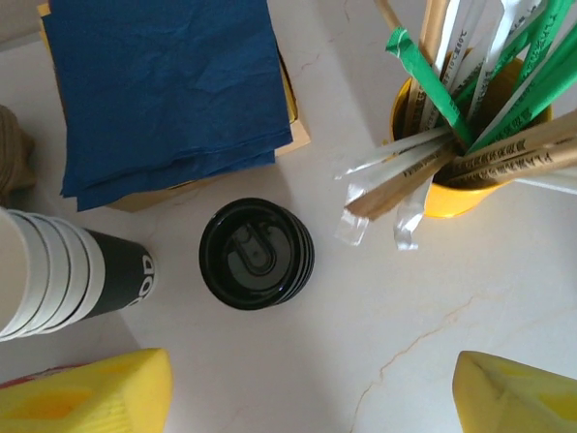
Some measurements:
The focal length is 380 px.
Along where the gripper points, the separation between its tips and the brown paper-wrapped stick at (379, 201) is 0.079 m.
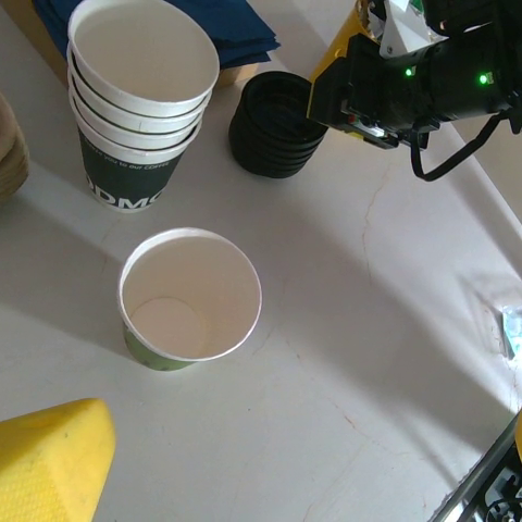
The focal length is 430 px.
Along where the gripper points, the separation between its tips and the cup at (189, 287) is 0.221 m.
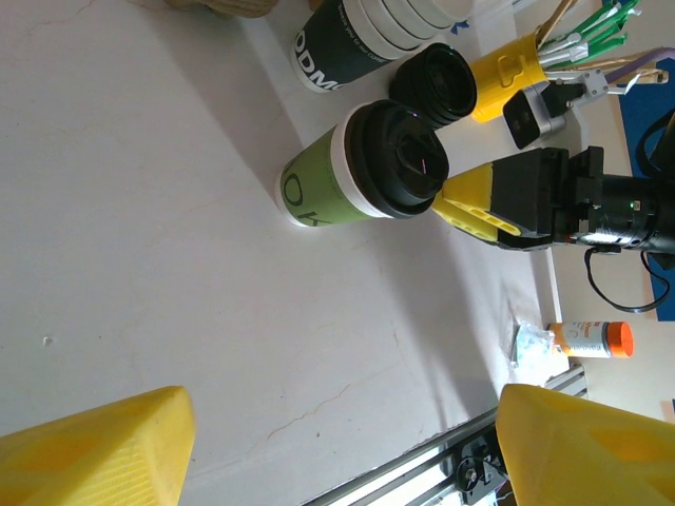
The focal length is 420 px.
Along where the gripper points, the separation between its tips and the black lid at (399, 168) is 0.219 m.
